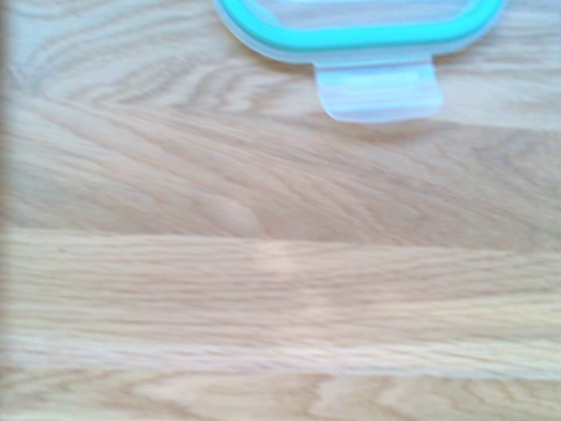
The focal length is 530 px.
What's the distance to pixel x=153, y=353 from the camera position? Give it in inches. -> about 8.2 inches
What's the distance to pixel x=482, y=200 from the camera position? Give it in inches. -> about 8.8 inches
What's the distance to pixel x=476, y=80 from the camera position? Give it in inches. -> about 9.0 inches
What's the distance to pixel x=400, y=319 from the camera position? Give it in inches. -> about 8.5 inches
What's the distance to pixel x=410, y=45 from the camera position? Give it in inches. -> about 8.6 inches
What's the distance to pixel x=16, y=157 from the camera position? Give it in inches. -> about 8.3 inches
